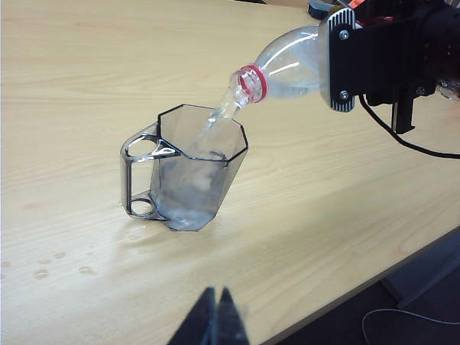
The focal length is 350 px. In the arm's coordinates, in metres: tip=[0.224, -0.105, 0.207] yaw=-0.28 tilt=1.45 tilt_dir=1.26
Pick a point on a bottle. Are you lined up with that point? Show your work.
Bottle: pixel (286, 59)
Spot straight below the gripper: below the image
Gap right in the image ≈ 0.040 m
Gap up in the image ≈ 0.237 m
Image right, in the arm's axes = (cos(yaw), sin(yaw)) = (cos(-0.28), sin(-0.28)) = (0.961, -0.276)
Image up, in the arm's axes = (-sin(yaw), cos(yaw)) = (0.276, 0.961)
Move = gap right × image right + gap up × image up = 0.040 × (0.961, -0.276) + 0.237 × (0.276, 0.961) = (0.104, 0.217) m
New position = tip + move = (0.224, -0.105) + (0.104, 0.217) = (0.328, 0.112) m
Length of the move = √(0.104² + 0.217²) = 0.241 m
Lined up (within 0.02 m)? 0.241 ≥ 0.02, so no
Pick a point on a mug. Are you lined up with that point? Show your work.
Mug: pixel (187, 173)
Spot straight below the gripper: below the image
Gap right in the image ≈ -0.022 m
Gap up in the image ≈ 0.171 m
Image right, in the arm's axes = (cos(yaw), sin(yaw)) = (cos(-0.28), sin(-0.28)) = (0.961, -0.276)
Image up, in the arm's axes = (-sin(yaw), cos(yaw)) = (0.276, 0.961)
Move = gap right × image right + gap up × image up = -0.022 × (0.961, -0.276) + 0.171 × (0.276, 0.961) = (0.026, 0.170) m
New position = tip + move = (0.224, -0.105) + (0.026, 0.170) = (0.250, 0.065) m
Length of the move = √(0.026² + 0.170²) = 0.172 m
Lined up (within 0.02 m)? 0.172 ≥ 0.02, so no
